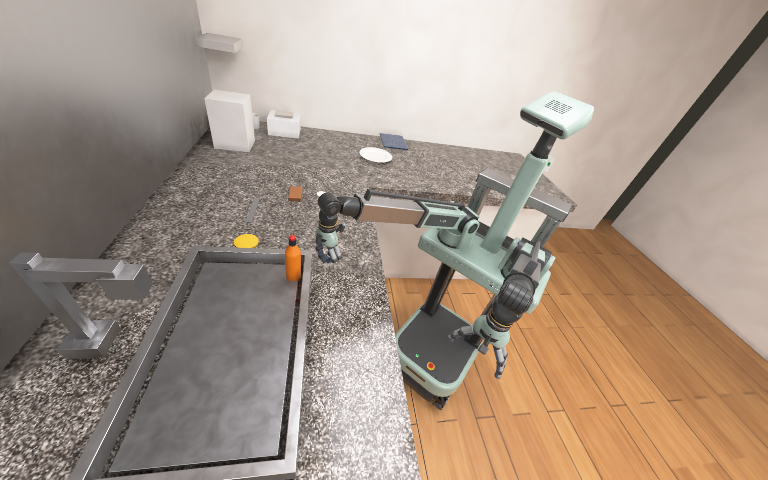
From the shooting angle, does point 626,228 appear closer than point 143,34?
No

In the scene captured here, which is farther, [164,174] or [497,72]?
[497,72]

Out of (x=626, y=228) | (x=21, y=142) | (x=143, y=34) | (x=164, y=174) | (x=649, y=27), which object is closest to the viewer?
(x=21, y=142)

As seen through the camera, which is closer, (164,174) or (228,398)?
(228,398)

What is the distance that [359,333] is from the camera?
1.107m

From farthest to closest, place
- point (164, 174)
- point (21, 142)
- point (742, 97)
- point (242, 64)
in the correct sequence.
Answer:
1. point (742, 97)
2. point (242, 64)
3. point (164, 174)
4. point (21, 142)

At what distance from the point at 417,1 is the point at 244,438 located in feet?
8.884

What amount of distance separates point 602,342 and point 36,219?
3439 millimetres

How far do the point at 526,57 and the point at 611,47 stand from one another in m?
0.752

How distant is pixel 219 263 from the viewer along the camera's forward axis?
48.25 inches

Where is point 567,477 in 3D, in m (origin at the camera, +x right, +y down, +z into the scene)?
(1.049, 1.358, 1.686)

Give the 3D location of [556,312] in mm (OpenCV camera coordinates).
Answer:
(1563, 657, 2672)

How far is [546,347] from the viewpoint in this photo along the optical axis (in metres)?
2.356

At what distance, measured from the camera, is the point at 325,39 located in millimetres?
2217

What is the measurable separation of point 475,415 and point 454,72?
2593 mm

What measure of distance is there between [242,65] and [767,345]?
16.774ft

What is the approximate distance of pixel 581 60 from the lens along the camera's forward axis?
100.55 inches

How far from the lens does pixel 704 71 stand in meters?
2.761

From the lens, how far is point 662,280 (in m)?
3.350

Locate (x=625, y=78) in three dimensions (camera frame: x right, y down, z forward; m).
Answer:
(2.216, -1.482, 2.706)

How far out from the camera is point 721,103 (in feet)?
10.033

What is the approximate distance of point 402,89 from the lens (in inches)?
99.08

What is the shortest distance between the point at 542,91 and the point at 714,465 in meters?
2.979
